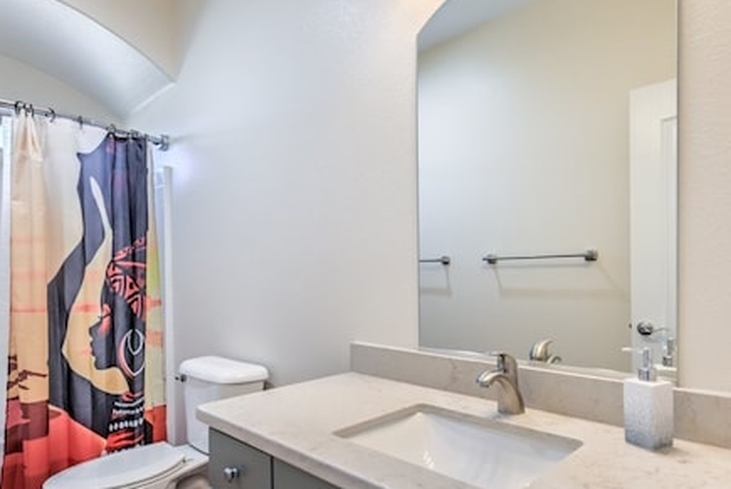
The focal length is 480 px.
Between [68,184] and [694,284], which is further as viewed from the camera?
[68,184]

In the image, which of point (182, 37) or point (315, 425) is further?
point (182, 37)

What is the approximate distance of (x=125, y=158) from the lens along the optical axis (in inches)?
95.2

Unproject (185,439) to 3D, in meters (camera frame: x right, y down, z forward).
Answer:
(-0.89, 0.97, 2.35)

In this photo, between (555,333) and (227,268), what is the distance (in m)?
1.51

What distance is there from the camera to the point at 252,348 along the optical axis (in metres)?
2.00

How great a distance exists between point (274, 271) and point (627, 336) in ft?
4.22

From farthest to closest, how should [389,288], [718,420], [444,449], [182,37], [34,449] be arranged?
[182,37] → [34,449] → [389,288] → [444,449] → [718,420]

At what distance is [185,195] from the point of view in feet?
8.22

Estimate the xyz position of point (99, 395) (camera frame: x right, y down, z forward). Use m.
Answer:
(-1.24, 0.71, 2.24)

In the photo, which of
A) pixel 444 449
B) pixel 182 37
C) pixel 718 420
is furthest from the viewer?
pixel 182 37

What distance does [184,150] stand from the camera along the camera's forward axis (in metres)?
2.51

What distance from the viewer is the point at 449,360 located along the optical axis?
1.29 m

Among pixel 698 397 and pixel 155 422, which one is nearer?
pixel 698 397

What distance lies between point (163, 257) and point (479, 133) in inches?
76.0

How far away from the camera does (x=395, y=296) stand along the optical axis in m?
1.47

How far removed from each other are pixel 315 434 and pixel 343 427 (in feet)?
0.25

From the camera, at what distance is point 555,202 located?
121 centimetres

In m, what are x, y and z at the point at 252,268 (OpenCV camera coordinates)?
(-0.47, 0.10, 2.02)

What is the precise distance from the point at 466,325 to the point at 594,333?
13.9 inches

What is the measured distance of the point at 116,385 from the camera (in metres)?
2.28

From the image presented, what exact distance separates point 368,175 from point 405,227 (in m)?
0.23

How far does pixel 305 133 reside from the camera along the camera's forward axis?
179 centimetres
